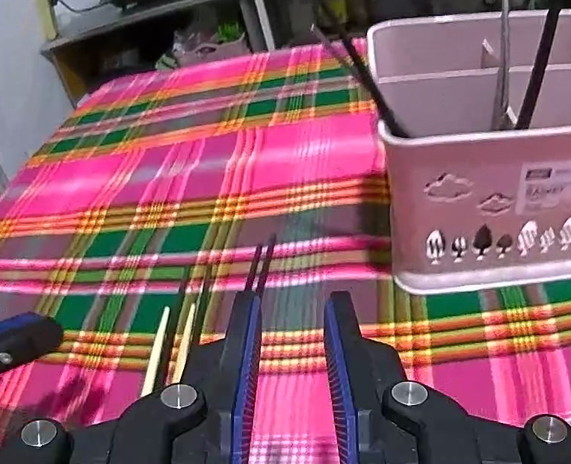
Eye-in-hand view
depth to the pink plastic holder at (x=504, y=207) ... 22.9 centimeters
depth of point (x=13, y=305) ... 35.3 centimeters
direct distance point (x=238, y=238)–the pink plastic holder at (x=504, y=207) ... 20.0 centimeters
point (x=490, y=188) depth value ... 22.2 centimeters
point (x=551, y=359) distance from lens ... 22.0 centimeters
